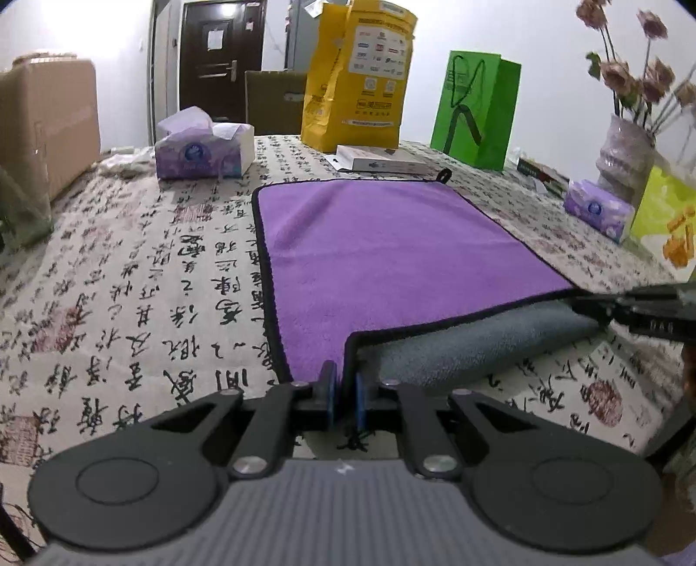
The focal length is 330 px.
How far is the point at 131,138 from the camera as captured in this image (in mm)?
2212

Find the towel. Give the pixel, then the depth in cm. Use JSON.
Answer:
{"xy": [383, 248], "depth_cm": 28.3}

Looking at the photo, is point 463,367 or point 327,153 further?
point 327,153

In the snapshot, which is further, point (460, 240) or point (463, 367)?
point (460, 240)

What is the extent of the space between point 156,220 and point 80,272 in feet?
0.346

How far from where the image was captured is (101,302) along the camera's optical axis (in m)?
0.193

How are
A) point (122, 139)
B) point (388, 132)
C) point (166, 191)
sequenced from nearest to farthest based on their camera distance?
1. point (166, 191)
2. point (388, 132)
3. point (122, 139)

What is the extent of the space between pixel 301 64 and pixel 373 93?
8.658ft

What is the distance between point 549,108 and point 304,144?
0.805m

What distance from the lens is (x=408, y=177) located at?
0.487m

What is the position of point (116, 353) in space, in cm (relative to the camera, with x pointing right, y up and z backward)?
(-14.2, -3.9, -16.1)

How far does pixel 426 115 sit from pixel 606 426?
1.706m

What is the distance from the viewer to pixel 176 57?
3056 mm

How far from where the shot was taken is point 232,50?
10.744ft

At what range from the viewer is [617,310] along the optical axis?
0.685 ft

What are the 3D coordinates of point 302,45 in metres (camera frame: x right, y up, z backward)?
(-0.402, 2.226, -2.326)

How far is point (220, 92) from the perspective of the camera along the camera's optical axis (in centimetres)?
357.3

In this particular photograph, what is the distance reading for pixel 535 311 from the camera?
0.201 metres
